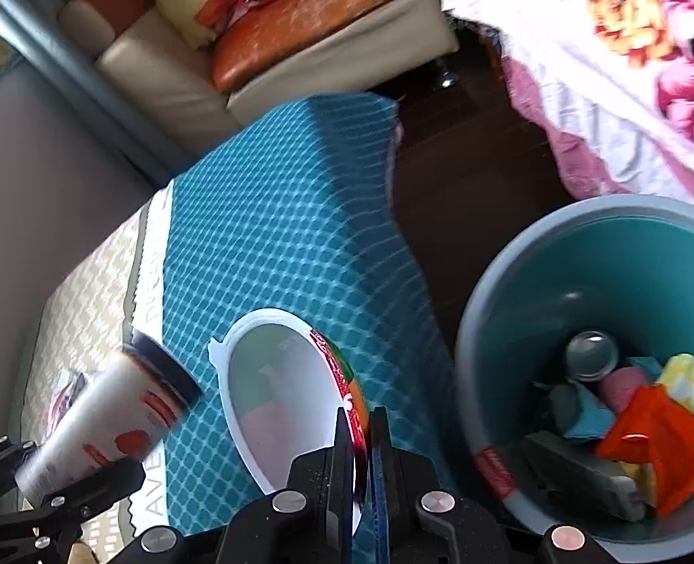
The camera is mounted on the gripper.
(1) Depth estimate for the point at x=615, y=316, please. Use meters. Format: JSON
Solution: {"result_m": 0.332}
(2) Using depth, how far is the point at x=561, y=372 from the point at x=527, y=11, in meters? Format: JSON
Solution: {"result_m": 0.402}
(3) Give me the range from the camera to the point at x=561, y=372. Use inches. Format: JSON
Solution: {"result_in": 14.2}
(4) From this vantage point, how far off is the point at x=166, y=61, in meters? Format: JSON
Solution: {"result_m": 0.920}
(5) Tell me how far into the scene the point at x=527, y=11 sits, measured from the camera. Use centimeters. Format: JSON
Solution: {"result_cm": 37.4}
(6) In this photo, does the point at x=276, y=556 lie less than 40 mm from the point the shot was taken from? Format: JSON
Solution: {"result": false}
